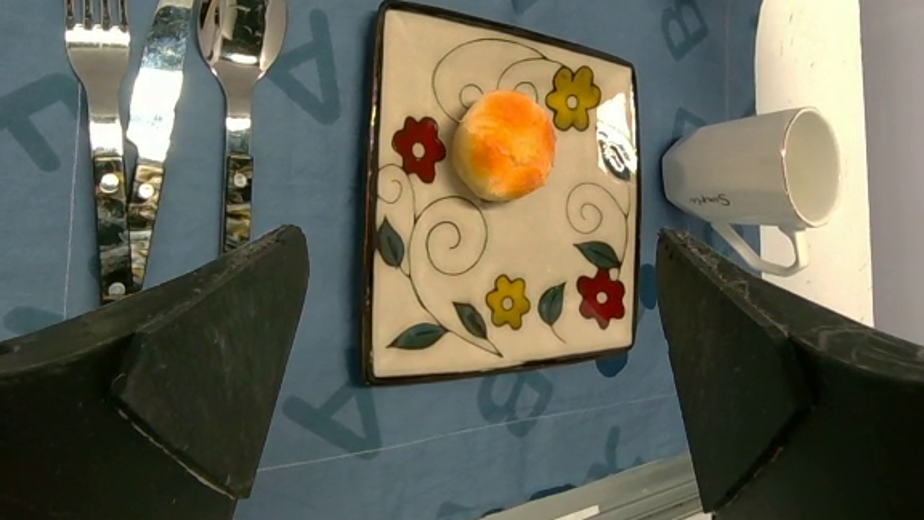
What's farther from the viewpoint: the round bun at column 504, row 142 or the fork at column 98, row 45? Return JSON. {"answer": "round bun"}
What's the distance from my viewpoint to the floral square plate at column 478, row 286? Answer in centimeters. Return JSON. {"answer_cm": 38.5}
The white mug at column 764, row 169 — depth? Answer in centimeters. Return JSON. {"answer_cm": 42.6}
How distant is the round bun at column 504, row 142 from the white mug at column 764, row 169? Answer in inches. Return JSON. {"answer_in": 7.5}
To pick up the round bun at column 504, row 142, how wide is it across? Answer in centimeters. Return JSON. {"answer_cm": 6.2}
